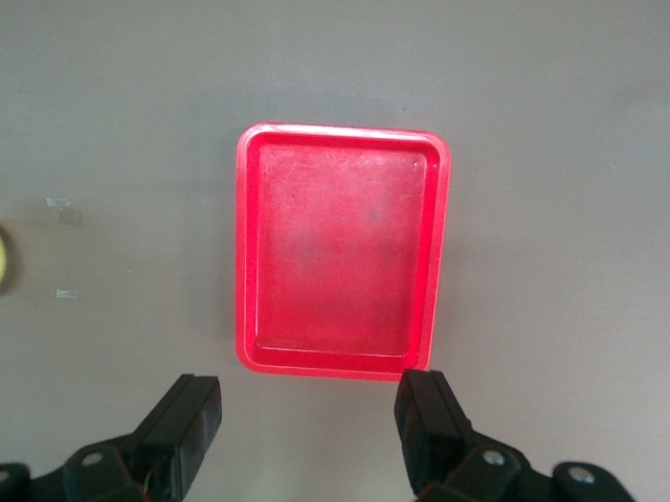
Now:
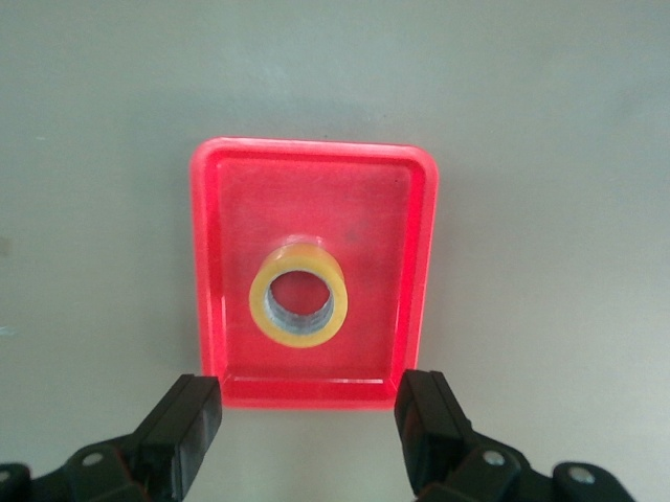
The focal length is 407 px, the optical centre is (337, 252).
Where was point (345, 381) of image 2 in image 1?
[366, 354]
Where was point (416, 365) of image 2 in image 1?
[432, 339]
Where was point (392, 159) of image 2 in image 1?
[410, 144]
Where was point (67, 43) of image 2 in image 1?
[144, 48]
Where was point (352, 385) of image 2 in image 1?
[372, 358]
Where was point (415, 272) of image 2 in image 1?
[430, 247]
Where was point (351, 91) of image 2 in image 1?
[375, 87]
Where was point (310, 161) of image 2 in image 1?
[338, 147]
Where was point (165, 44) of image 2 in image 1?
[222, 48]
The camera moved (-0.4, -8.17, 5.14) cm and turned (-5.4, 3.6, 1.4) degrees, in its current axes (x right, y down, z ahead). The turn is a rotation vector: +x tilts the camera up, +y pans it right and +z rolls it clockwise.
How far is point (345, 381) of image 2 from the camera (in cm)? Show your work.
In image 1: (366, 354)
Lens distortion: small
Without the rotation = (366, 354) rotated by (5.4, -3.6, -1.4) degrees = (342, 313)
Shift in y = 313 − 381 = -68 px
Pixels from centre = 313 − 252 = 61 px
Depth = (focal length × move down − pixels from centre × move ahead) ÷ shift = (407 × (-8.17) − 61 × 5.14) ÷ (-68) = (-3325.19 − 313.54) ÷ (-68) = -3638.73 ÷ (-68) = 53.5 cm
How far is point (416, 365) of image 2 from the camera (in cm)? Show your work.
In image 1: (432, 339)
Lens distortion: small
Without the rotation = (432, 339) rotated by (5.4, -3.6, -1.4) degrees = (406, 297)
Shift in y = 297 − 365 = -68 px
Pixels from centre = 297 − 252 = 45 px
Depth = (focal length × move down − pixels from centre × move ahead) ÷ shift = (407 × (-8.17) − 45 × 5.14) ÷ (-68) = (-3325.19 − 231.3) ÷ (-68) = -3556.49 ÷ (-68) = 52.3 cm
